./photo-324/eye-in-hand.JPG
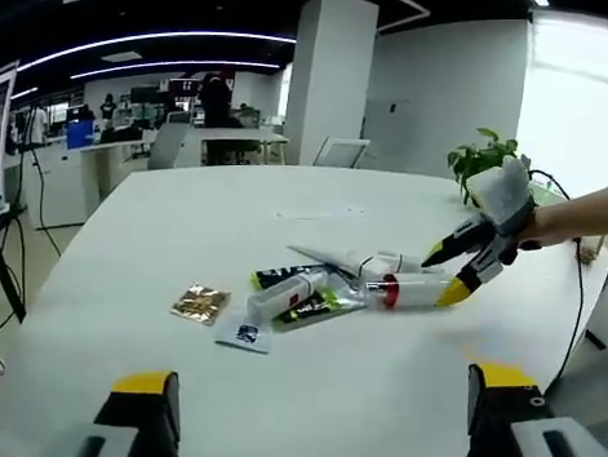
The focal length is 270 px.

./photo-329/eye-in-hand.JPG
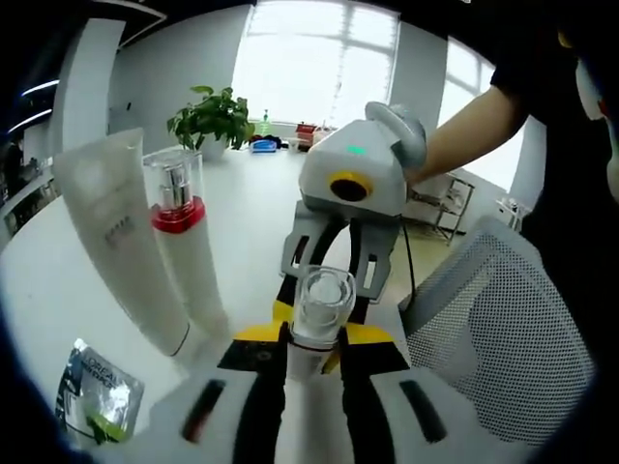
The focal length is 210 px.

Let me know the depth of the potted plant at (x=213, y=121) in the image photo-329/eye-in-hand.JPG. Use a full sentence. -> Measured from the camera, the potted plant at (x=213, y=121) in the image photo-329/eye-in-hand.JPG is 0.617 m away.
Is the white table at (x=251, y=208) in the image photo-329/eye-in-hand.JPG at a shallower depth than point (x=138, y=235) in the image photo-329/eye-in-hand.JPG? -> No
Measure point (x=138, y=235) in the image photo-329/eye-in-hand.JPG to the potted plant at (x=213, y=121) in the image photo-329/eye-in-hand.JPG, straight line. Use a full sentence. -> The 3D distance between point (x=138, y=235) in the image photo-329/eye-in-hand.JPG and the potted plant at (x=213, y=121) in the image photo-329/eye-in-hand.JPG comes to 0.729 m.
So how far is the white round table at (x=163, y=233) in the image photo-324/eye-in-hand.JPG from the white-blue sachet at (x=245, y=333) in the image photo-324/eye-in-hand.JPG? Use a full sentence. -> The distance from the white round table at (x=163, y=233) in the image photo-324/eye-in-hand.JPG to the white-blue sachet at (x=245, y=333) in the image photo-324/eye-in-hand.JPG is 0.329 m.
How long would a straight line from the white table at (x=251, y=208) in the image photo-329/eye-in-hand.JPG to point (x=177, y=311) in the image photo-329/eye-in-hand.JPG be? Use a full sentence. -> A string stretched from the white table at (x=251, y=208) in the image photo-329/eye-in-hand.JPG to point (x=177, y=311) in the image photo-329/eye-in-hand.JPG would measure 0.323 m.
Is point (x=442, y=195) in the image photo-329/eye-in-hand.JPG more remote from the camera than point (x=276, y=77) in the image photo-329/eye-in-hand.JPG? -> Yes
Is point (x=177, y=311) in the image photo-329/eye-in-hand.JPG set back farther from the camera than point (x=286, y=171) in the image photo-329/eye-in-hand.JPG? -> No
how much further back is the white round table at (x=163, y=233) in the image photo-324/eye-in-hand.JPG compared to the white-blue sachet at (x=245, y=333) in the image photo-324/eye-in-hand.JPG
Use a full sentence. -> Compared with the white-blue sachet at (x=245, y=333) in the image photo-324/eye-in-hand.JPG, the white round table at (x=163, y=233) in the image photo-324/eye-in-hand.JPG is farther from the lens by 0.214 m.
